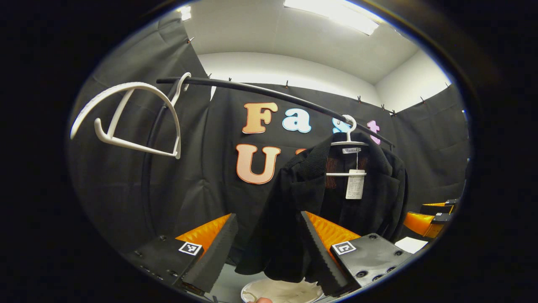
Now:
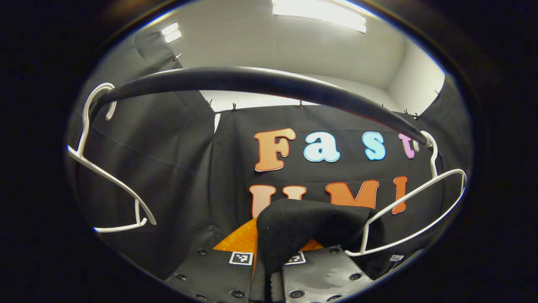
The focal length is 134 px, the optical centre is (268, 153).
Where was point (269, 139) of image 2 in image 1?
[256, 109]
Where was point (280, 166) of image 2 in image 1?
[262, 130]
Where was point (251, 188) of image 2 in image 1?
[238, 146]
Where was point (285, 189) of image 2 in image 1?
[264, 149]
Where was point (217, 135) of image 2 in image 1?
[212, 102]
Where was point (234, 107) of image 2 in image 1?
[230, 80]
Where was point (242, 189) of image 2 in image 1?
[229, 147]
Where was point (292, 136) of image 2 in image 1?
[275, 109]
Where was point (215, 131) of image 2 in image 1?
[211, 98]
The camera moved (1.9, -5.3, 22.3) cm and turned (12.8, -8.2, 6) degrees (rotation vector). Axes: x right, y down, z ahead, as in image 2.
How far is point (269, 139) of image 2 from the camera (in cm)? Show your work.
Match in image 1: (256, 109)
Lens distortion: too large to triangulate
Estimated depth ~ 87.8 cm
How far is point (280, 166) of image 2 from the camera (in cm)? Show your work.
Match in image 1: (262, 130)
Lens distortion: small
Without the rotation = (262, 130) rotated by (-12.8, 8.2, -6) degrees = (280, 160)
Disparity in y = 160 - 166 = -6 px, too small to triangulate
Estimated depth ~ 80.1 cm
